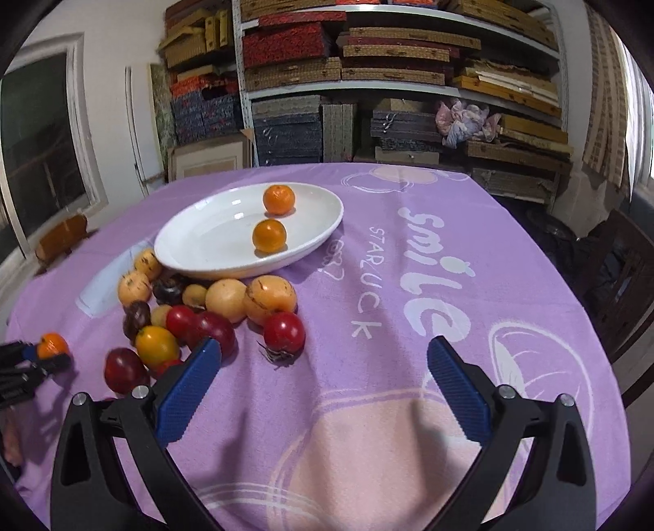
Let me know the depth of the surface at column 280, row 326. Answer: I'd say 175 mm.
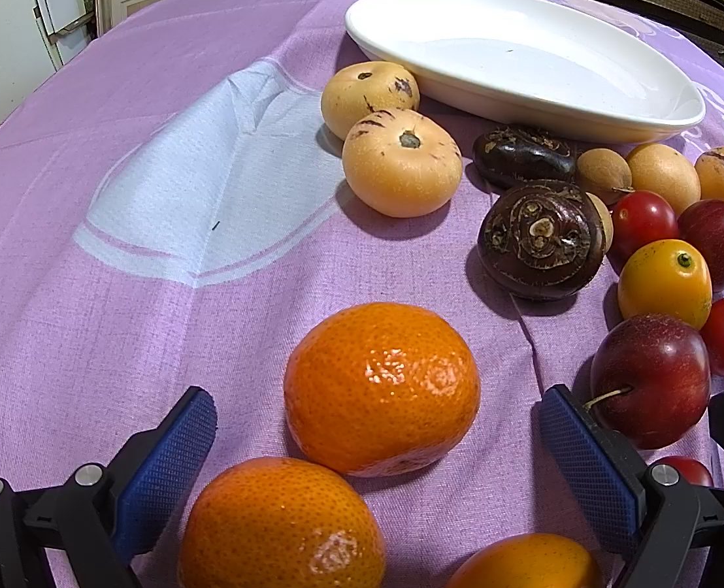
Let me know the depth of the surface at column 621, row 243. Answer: I'd say 133 mm.
